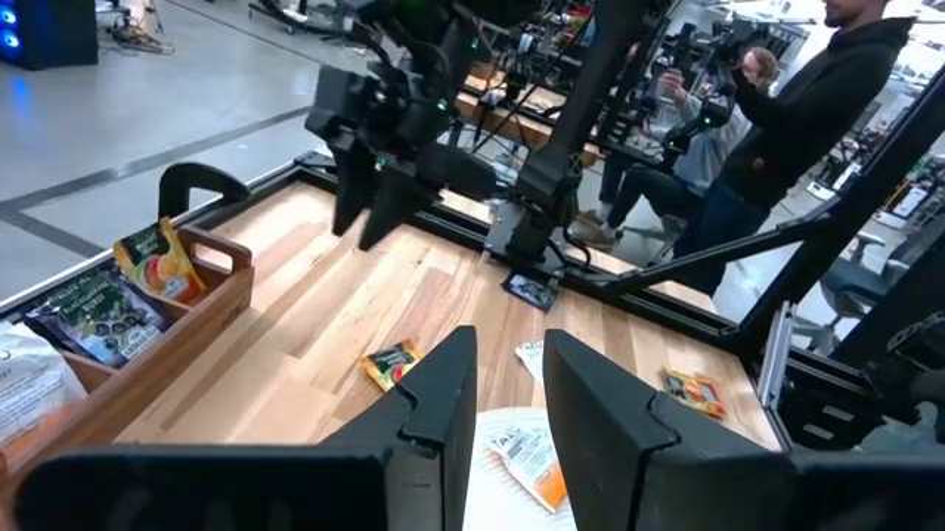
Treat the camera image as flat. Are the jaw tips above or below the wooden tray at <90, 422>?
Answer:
Above.
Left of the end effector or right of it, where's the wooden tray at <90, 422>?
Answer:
Left.
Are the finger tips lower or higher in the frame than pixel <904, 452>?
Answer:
Higher.
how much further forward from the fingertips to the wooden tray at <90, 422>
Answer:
5.7 inches.
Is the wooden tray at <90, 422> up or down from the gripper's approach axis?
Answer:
Down.
